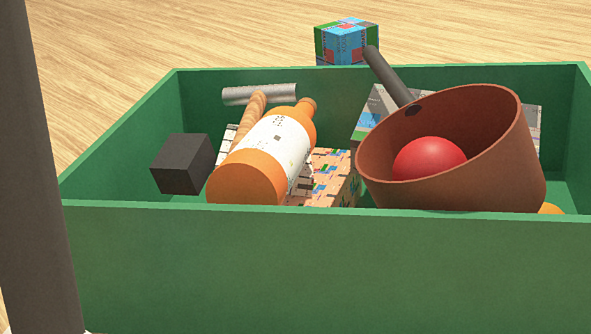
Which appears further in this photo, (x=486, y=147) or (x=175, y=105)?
(x=175, y=105)

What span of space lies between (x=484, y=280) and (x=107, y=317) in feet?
1.315

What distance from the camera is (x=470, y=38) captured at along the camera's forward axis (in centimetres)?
150.1

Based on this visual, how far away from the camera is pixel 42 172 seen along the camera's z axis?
0.433m

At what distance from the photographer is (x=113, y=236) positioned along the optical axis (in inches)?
23.92

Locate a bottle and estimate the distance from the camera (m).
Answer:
(266, 158), 0.613 m

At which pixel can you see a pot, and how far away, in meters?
[470,129], 0.677 meters

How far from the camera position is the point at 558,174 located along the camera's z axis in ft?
2.930

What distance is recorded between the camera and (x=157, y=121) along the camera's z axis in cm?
87.2

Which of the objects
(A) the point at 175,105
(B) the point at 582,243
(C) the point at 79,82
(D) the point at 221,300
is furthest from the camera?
(C) the point at 79,82

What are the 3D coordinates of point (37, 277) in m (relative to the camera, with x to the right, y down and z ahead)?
(-0.192, 0.082, 0.452)

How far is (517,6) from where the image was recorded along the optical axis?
172.0cm

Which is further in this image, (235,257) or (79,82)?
(79,82)

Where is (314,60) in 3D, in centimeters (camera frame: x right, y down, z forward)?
(4.6, -25.7, 145.6)

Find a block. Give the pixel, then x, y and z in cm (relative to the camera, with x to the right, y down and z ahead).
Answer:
[183, 163], at (-13.2, -0.4, 71.6)

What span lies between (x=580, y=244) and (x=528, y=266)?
4.6cm

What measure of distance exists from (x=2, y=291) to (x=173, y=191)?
0.962 feet

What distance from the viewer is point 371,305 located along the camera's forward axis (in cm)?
58.8

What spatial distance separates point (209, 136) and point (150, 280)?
395mm

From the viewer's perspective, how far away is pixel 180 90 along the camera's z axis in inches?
37.50
